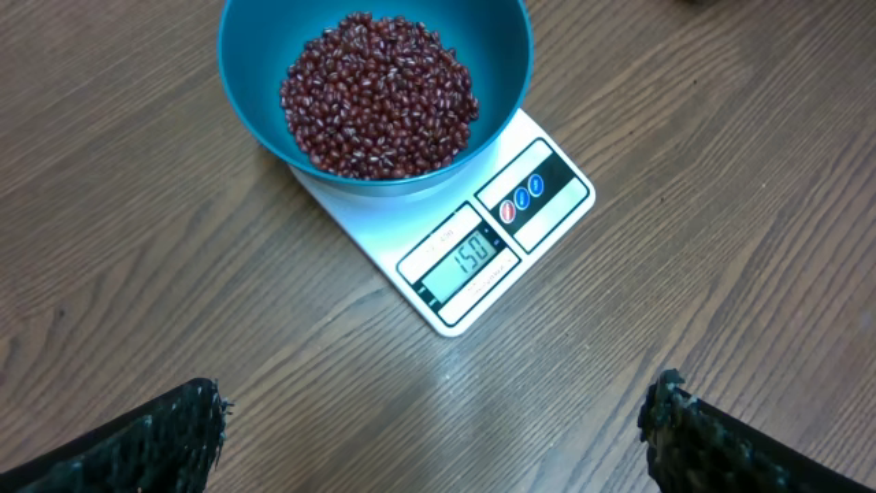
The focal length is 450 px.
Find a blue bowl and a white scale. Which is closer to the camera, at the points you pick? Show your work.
Blue bowl: pixel (268, 26), depth ≈ 26.5 cm
White scale: pixel (455, 238), depth ≈ 29.7 cm
Comparison: 26.5 < 29.7
Answer: blue bowl
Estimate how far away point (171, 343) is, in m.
0.287
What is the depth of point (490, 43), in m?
0.282
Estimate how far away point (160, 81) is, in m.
0.332
